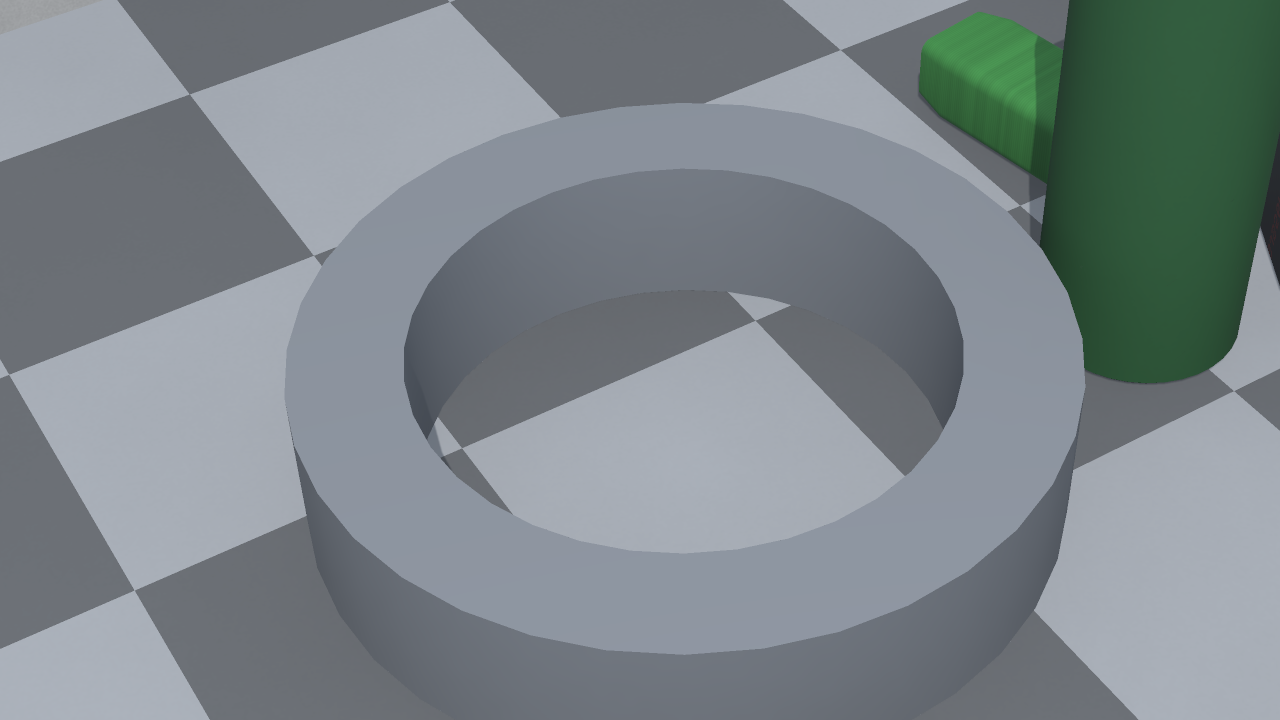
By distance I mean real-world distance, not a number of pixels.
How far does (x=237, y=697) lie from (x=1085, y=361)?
13.2 cm

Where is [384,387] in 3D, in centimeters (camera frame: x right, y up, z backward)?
(-3.4, -0.4, -30.6)

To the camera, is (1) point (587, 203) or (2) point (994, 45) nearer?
(1) point (587, 203)

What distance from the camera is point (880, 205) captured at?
0.331 m

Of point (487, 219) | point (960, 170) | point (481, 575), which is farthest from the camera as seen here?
point (960, 170)

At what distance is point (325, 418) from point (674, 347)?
0.211 feet

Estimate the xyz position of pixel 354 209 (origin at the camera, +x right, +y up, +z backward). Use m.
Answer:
(-0.046, 0.024, -0.371)

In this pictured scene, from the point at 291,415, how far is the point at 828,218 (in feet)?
0.281

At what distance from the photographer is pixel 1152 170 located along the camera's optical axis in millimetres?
309

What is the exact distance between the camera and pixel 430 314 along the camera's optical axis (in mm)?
325

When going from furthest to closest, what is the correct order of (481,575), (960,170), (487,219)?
(960,170)
(487,219)
(481,575)

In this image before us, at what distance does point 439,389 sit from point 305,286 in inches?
1.43

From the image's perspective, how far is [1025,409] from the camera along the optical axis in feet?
0.984

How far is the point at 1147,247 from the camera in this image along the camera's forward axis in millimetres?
318

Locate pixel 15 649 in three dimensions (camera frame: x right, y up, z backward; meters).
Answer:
(-0.084, -0.039, -0.306)

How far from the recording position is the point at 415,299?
0.319 metres

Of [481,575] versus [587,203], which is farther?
[587,203]

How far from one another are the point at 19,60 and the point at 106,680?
0.476 feet

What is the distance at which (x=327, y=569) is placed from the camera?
0.306 m

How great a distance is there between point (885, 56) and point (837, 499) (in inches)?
4.17

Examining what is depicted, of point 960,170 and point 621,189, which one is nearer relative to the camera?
point 621,189

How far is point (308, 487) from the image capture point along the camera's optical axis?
0.298m

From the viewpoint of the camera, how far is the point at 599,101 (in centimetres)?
39.1
